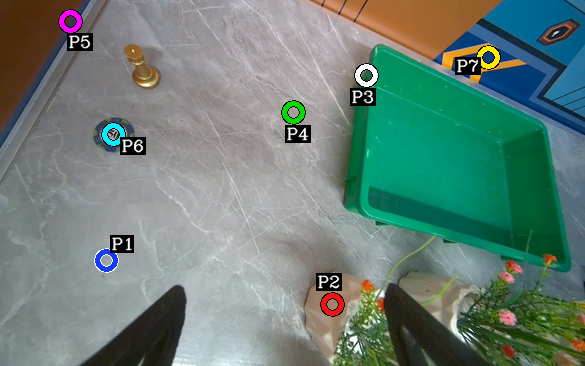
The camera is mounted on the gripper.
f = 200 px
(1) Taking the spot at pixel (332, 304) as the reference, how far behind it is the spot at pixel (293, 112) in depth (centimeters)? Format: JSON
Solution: {"estimate_cm": 10.5}
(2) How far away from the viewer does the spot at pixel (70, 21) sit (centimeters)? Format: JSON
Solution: {"estimate_cm": 28.4}
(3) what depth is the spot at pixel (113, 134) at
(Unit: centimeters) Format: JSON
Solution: {"estimate_cm": 24.2}
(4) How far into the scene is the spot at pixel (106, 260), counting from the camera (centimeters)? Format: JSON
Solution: {"estimate_cm": 21.7}
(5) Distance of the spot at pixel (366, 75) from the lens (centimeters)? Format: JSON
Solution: {"estimate_cm": 31.7}
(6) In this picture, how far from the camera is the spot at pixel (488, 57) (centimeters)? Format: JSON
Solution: {"estimate_cm": 43.4}
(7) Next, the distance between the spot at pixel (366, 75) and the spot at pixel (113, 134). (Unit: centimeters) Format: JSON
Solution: {"estimate_cm": 35.1}
